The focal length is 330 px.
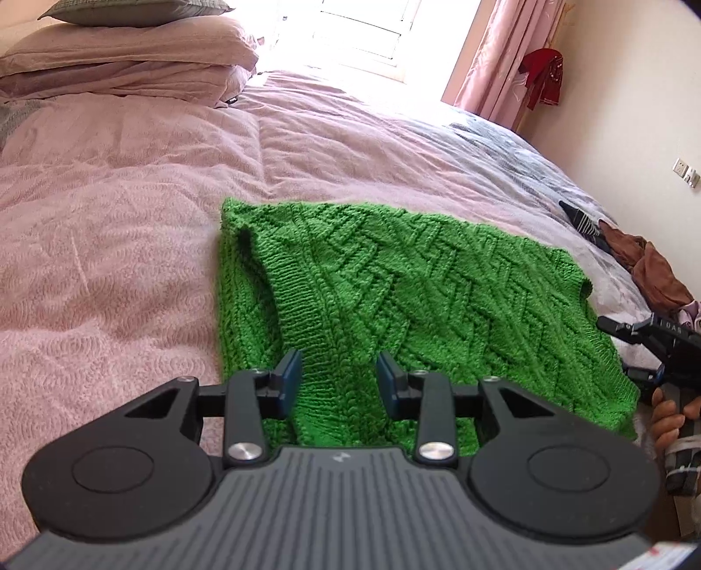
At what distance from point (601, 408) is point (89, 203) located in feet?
1.64

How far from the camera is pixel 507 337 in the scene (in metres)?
0.22

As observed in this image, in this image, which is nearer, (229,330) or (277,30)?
(229,330)

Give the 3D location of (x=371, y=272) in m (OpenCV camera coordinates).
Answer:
(0.022, -0.007, 0.239)

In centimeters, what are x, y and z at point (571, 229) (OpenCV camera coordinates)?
(52.8, -12.0, 61.3)

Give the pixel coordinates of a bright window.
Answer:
(364, 26)

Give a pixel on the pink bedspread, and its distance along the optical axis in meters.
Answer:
[109, 242], 0.204 meters

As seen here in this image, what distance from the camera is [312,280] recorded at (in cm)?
21.4

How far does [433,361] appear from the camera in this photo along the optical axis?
0.622 ft

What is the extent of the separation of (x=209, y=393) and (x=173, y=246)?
174 mm

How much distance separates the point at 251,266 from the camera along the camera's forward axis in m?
0.22

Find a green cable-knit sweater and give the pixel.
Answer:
[394,281]

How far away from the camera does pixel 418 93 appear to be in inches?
82.80

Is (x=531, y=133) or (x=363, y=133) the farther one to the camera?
(x=531, y=133)

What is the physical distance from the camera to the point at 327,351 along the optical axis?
0.18 metres

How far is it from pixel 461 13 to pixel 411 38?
2.060ft

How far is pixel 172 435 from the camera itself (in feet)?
0.20

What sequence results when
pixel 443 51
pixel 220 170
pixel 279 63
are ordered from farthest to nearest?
1. pixel 443 51
2. pixel 279 63
3. pixel 220 170

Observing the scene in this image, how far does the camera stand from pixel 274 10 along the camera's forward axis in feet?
4.15

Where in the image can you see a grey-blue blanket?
[517, 149]

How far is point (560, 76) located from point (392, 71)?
1377 millimetres
